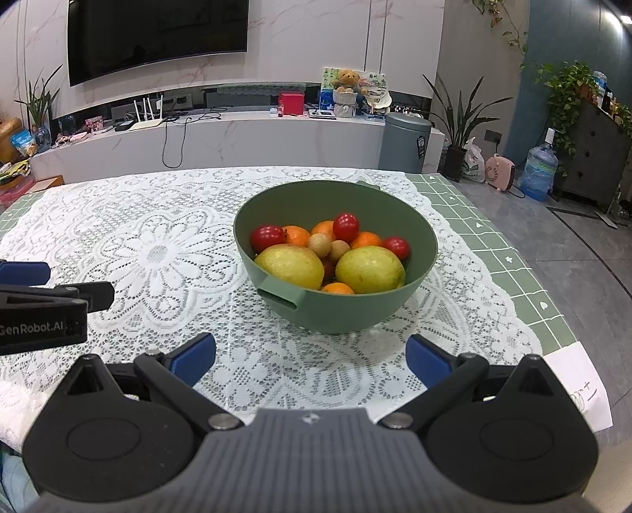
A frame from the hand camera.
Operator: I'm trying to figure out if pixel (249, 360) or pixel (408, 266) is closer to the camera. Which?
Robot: Pixel (249, 360).
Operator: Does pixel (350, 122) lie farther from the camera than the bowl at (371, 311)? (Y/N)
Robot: Y.
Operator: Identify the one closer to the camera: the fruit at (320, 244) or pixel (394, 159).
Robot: The fruit at (320, 244).
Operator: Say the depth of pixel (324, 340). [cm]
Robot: 26.9 centimetres.
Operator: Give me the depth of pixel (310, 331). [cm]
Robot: 27.7 centimetres.
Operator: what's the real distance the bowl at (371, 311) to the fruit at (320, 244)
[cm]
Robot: 10.4 centimetres.
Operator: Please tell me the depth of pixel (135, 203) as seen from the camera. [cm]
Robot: 45.6 centimetres.
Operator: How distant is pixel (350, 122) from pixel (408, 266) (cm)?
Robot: 141.4 centimetres.
